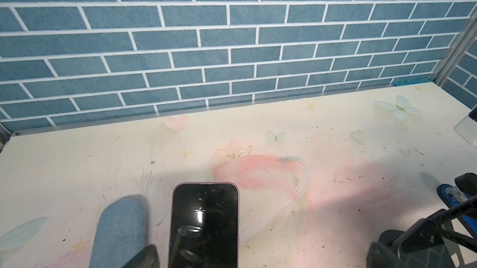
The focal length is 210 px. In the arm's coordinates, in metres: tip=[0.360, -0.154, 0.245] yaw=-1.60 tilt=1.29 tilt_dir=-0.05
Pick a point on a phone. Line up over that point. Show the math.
Phone: at (203, 240)
Spot straight below the gripper: below the image
Gap right in the image ≈ -0.048 m
Gap up in the image ≈ 0.056 m
Image right, in the arm's axes = (cos(yaw), sin(yaw)) = (cos(-1.60), sin(-1.60)) = (-0.029, -1.000)
Image up, in the arm's axes = (-sin(yaw), cos(yaw)) = (1.000, -0.029)
Move = gap right * image right + gap up * image up = -0.048 * (-0.029, -1.000) + 0.056 * (1.000, -0.029) = (0.057, 0.046) m
Target = tip + move = (0.360, -0.154) + (0.057, 0.046) = (0.417, -0.108) m
Length of the move = sqrt(0.057^2 + 0.046^2) = 0.073 m
Lined up before the move (within 0.02 m)? 0.073 >= 0.02, so no
